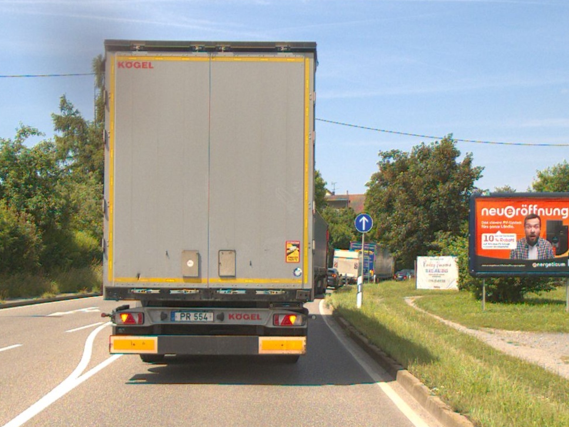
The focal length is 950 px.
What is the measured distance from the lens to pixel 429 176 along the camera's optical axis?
5696 cm

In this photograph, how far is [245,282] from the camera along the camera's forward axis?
11270mm

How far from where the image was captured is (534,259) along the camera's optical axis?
33.7m

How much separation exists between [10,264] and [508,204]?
17653 mm

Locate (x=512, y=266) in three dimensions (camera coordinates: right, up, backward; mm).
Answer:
(8056, -1774, -33670)

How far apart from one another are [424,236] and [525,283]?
16.4 m

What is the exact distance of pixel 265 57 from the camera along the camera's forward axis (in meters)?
11.5

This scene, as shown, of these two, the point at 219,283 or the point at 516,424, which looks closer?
the point at 516,424

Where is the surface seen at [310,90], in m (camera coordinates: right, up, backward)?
(0.31, 1.40, -11.45)

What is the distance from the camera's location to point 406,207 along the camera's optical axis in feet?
188

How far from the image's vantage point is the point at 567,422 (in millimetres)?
7590

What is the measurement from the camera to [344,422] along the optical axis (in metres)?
8.96

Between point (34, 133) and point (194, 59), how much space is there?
28993 millimetres

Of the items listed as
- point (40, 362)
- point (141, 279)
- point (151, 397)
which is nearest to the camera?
point (151, 397)

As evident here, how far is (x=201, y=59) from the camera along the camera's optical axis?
37.4 feet

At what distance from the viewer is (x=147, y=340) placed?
1135 centimetres

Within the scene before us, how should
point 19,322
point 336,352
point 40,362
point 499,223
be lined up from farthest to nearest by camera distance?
point 499,223 > point 19,322 > point 336,352 > point 40,362

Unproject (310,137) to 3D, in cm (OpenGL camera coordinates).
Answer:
(31, 87, -1141)

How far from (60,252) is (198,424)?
31.7m

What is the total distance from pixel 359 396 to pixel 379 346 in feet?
16.0

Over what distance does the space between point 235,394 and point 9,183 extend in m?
28.4

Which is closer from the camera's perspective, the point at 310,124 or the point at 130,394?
the point at 130,394
